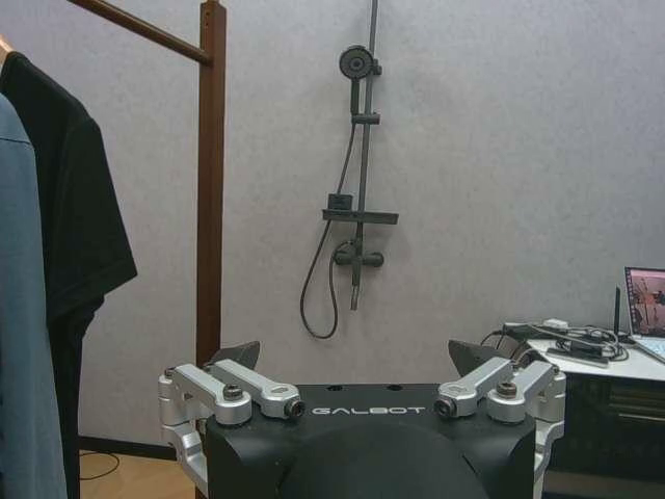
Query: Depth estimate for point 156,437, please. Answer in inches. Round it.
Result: Approx. 68 in.
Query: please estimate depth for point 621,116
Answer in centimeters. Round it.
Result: Approx. 149 cm.
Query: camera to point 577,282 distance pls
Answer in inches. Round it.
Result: Approx. 61 in.
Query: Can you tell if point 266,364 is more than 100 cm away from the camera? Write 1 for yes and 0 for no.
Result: 1
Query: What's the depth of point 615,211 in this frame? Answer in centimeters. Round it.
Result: Approx. 152 cm.
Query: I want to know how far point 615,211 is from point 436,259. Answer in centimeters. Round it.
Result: Approx. 68 cm.
